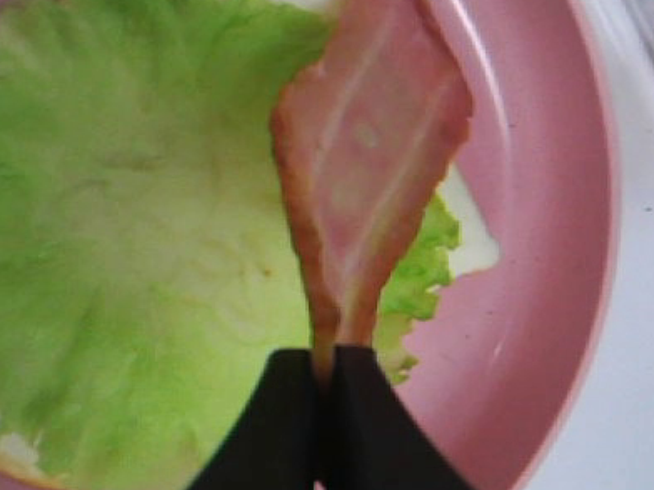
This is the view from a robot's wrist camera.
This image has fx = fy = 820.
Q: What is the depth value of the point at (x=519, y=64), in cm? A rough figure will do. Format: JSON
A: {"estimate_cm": 21}
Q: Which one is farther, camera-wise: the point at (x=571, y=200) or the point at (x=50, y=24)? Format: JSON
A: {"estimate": "point at (x=571, y=200)"}
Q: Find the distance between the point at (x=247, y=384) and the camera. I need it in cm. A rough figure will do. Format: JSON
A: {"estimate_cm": 19}
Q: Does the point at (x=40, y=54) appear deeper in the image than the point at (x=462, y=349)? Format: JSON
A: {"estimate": false}
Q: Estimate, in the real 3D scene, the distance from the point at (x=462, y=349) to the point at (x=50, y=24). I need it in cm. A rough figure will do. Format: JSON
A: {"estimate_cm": 13}
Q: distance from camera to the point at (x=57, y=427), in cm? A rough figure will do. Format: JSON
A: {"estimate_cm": 17}
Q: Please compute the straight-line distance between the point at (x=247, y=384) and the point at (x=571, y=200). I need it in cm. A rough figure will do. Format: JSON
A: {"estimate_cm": 10}
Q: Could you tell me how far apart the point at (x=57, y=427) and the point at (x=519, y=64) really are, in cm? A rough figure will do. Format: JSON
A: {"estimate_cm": 14}
